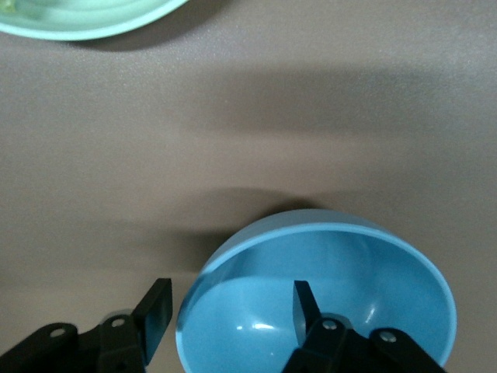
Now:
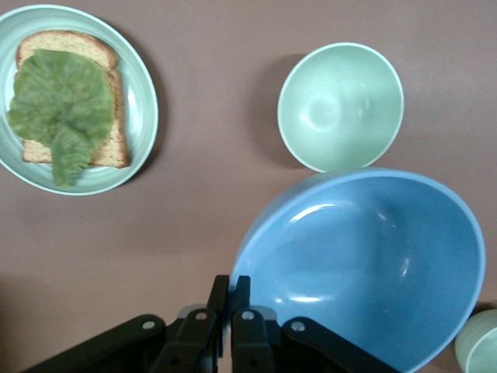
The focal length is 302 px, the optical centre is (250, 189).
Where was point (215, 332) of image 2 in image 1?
on the gripper
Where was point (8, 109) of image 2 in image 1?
out of view
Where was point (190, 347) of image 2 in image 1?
on the gripper
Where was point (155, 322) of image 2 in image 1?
on the gripper
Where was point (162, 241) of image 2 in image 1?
[246, 195]
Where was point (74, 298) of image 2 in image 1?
[50, 297]
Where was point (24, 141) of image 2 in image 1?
out of view
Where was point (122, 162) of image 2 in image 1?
out of view
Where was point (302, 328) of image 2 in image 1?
on the gripper
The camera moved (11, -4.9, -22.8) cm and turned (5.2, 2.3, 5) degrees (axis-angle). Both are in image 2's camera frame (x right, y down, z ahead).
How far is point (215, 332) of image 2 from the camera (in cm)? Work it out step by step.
In image 1: it moves with the camera, so can't triangulate
Depth ≈ 11.7 cm
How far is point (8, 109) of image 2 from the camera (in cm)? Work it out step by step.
In image 1: out of view, so can't triangulate
Depth ≈ 33.8 cm
